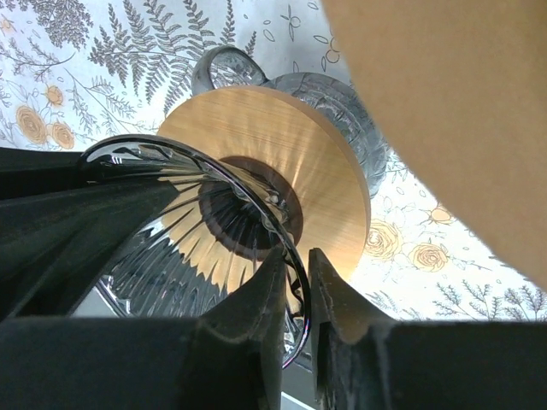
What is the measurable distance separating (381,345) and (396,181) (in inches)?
9.42

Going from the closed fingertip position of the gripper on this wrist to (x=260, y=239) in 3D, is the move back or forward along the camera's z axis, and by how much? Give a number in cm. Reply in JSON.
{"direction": "forward", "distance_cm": 5.1}

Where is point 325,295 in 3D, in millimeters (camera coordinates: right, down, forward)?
(13, 23, 91)

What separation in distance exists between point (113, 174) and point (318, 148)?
8.5 cm

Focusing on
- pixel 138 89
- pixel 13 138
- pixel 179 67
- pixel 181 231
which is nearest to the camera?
pixel 181 231

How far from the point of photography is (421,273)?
0.283 m

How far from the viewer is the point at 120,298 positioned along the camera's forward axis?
0.177 meters

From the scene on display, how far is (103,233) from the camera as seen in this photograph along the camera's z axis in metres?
0.150

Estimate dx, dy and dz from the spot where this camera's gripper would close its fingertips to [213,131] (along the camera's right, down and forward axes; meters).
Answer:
(-0.038, -0.054, 0.026)

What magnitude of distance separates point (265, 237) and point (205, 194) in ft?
0.127

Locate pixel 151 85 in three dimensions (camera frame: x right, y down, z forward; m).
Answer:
(-0.098, -0.097, 0.308)

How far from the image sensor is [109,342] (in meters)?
0.033

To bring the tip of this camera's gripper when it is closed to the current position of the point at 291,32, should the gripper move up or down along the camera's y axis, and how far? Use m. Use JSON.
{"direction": "up", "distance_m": 0.134}

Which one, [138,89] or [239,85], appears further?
[138,89]

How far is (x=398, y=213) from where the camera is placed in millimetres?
269

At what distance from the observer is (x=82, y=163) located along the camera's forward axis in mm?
147

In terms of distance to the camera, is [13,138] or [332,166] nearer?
[332,166]

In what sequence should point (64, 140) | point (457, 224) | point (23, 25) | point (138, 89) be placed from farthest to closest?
1. point (64, 140)
2. point (23, 25)
3. point (138, 89)
4. point (457, 224)

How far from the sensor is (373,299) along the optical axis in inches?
12.33

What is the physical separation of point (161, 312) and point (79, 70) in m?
0.251

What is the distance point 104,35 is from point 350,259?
0.883ft

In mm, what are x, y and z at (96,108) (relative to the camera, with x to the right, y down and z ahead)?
(-159, -87, 344)

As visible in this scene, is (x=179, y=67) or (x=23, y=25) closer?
(x=179, y=67)

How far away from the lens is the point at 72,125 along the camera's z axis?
0.367 meters

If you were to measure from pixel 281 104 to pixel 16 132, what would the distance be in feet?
1.222

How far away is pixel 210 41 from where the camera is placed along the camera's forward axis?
0.888 feet

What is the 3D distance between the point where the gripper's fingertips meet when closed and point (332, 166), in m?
0.041
